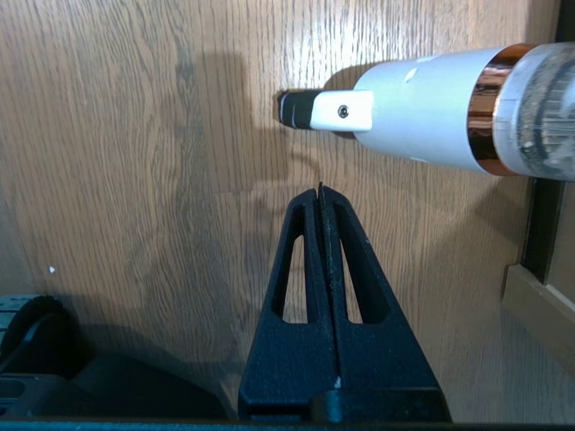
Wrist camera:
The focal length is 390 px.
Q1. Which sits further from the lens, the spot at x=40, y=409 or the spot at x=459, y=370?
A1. the spot at x=459, y=370

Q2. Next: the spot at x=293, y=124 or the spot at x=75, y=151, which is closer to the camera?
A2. the spot at x=293, y=124

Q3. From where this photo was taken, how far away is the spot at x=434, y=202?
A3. 45.6cm

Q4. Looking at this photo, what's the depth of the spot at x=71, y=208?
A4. 45.5cm

